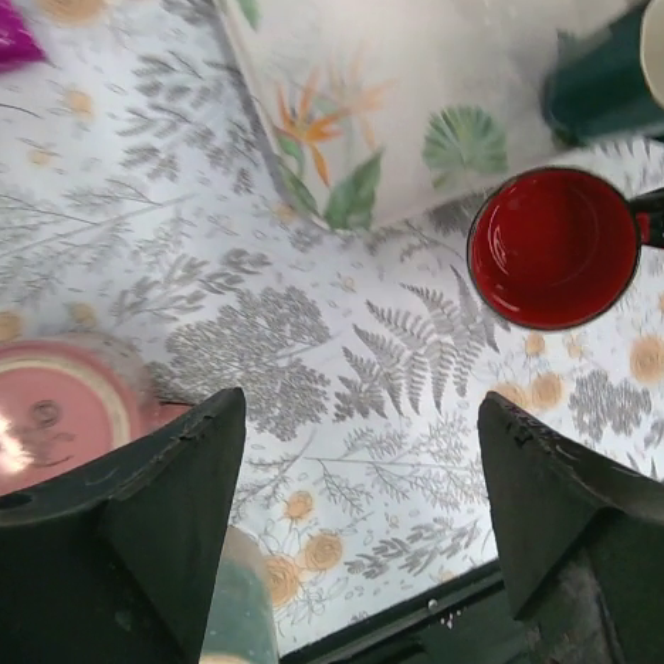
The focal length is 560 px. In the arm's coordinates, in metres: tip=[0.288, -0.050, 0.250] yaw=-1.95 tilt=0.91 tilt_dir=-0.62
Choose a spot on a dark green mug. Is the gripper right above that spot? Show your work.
Dark green mug: pixel (633, 68)
Where the gripper would land: (257, 357)
Gap right in the picture ≈ 0.213 m
Gap up in the picture ≈ 0.183 m
Picture right, in the arm's axes = (cos(yaw), sin(yaw)) = (cos(-1.95), sin(-1.95)) = (-0.370, -0.929)
Picture up, in the arm's axes = (-sin(yaw), cos(yaw)) = (0.929, -0.370)
Move = gap right * picture right + gap up * picture up = 0.213 * (-0.370, -0.929) + 0.183 * (0.929, -0.370) = (0.091, -0.266) m
New position = tip + move = (0.288, -0.050) + (0.091, -0.266) = (0.379, -0.316) m
Distance to move = sqrt(0.091^2 + (-0.266)^2) = 0.281 m
Lined up (within 0.02 m)? 0.281 >= 0.02, so no
